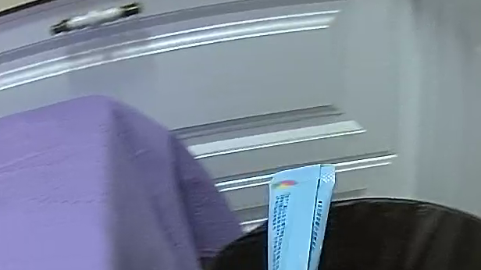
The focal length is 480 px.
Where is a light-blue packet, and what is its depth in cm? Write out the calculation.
Location: (298, 207)
Endpoints: (268, 259), (317, 268)
Size in the image = √((317 - 268)² + (268 - 259)²) = 50 px
Real size ≈ 1.5 cm
Distance from the camera = focal length × real size / size in the image = 480 × 1.5 / 50 = 14.4 cm
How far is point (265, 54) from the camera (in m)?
0.617
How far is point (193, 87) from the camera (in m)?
0.624
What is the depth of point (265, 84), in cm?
64.2
